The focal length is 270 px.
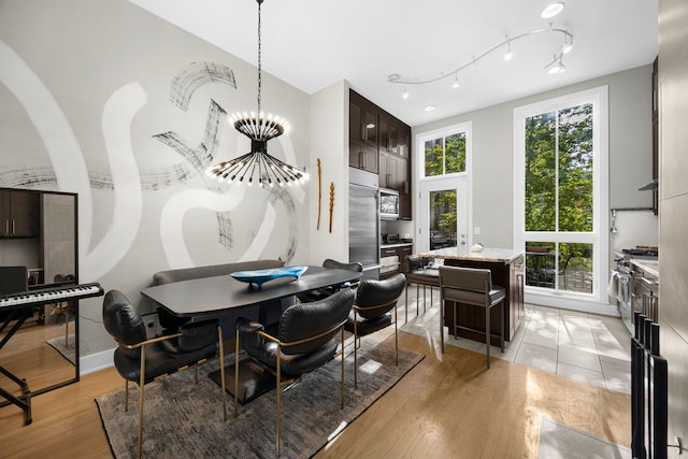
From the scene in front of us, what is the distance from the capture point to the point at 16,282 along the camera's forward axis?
2.03m

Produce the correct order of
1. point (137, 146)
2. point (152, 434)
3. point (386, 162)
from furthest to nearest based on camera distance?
point (386, 162), point (137, 146), point (152, 434)

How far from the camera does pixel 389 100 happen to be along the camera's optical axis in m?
4.69

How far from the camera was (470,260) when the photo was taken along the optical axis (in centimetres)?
283

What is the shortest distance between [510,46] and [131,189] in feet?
14.5

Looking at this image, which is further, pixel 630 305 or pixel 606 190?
pixel 606 190

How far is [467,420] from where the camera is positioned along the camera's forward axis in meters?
1.82

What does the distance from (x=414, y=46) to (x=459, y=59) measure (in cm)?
68

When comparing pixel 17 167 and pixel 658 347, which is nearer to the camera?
pixel 658 347

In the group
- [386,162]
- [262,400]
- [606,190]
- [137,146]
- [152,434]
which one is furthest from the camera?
[386,162]

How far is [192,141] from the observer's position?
303 centimetres

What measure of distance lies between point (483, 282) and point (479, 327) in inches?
31.4

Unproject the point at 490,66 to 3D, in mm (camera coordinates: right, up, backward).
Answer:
(1947, 2168, -3619)

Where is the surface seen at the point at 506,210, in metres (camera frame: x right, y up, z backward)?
(2.78, 0.33, -4.66)

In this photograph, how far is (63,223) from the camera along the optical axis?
7.39ft

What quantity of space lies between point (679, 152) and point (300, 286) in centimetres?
209

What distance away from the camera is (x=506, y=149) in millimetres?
4652

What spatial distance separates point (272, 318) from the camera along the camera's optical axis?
2.64 m

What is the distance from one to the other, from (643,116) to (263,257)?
535cm

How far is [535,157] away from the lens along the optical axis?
4.47 meters

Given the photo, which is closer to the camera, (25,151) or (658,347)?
(658,347)

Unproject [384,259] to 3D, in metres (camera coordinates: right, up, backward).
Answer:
(0.73, -0.55, -4.95)

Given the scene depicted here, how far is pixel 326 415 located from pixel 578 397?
189 centimetres
